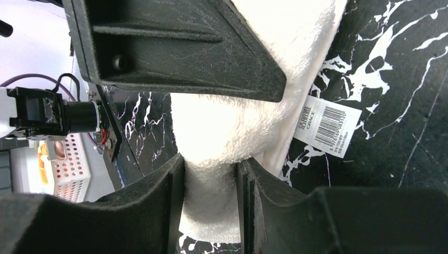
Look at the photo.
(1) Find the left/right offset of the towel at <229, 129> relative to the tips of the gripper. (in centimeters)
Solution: 1.1cm right
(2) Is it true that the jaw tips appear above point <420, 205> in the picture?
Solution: Yes
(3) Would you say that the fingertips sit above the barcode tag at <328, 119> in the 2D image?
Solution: No
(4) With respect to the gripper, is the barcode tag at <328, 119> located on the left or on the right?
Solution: Right
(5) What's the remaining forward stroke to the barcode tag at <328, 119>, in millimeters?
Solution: 10mm
